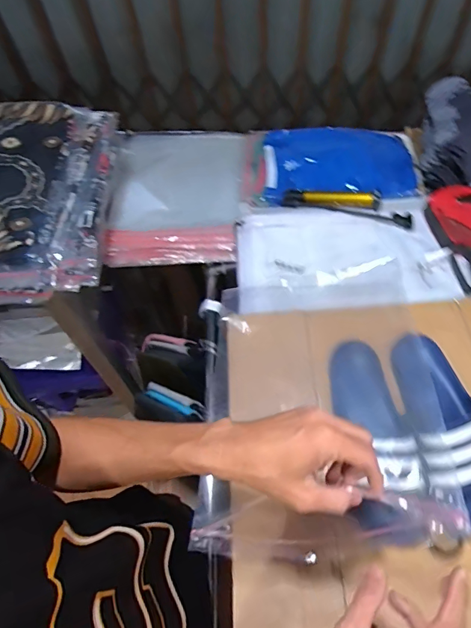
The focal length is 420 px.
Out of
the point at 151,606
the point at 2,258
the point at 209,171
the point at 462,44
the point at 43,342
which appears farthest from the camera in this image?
the point at 462,44

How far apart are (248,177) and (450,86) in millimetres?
494

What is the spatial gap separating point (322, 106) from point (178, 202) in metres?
1.116

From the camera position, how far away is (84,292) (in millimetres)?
826

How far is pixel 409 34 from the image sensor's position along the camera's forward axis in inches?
63.72

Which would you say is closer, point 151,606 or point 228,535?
point 151,606

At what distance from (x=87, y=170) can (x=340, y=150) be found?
21.64 inches

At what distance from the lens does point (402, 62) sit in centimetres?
171.7

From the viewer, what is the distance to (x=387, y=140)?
896 millimetres

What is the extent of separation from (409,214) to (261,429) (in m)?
0.556

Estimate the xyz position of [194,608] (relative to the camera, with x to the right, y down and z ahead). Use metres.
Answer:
(-0.053, 0.406, 0.624)

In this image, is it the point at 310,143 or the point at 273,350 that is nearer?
the point at 273,350

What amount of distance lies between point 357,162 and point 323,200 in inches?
8.33

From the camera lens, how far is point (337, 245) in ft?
2.507

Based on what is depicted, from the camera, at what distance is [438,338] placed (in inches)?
26.06

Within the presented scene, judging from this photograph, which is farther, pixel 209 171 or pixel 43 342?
pixel 209 171

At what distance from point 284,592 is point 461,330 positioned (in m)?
0.449

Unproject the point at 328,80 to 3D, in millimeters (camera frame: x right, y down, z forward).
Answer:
(401, -1002, 1678)

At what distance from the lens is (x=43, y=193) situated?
67.4 cm

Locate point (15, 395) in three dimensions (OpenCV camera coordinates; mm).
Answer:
(-208, 75, 425)

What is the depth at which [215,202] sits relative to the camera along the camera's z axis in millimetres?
1026

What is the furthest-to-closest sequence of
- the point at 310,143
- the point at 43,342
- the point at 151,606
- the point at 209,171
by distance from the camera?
the point at 209,171
the point at 310,143
the point at 43,342
the point at 151,606

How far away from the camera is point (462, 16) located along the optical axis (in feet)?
4.764
